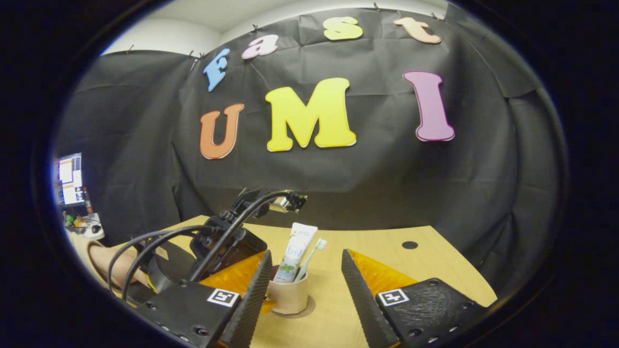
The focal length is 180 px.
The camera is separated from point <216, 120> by 30.3 in.
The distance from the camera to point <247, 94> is 27.9 in.
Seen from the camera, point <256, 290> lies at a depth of 3.3 in.
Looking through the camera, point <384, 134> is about 20.3 in away.
